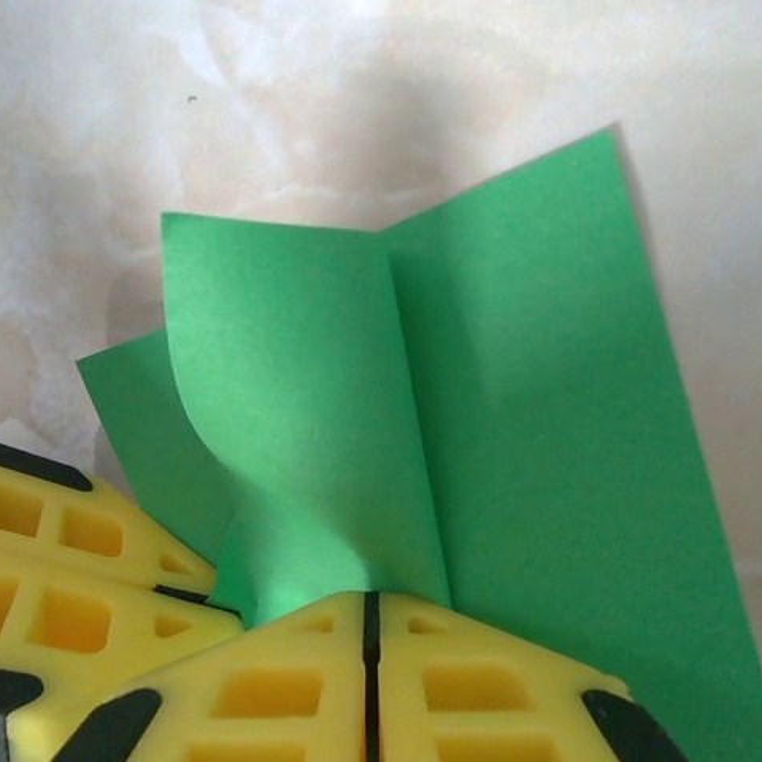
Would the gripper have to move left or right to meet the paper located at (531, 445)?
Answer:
right
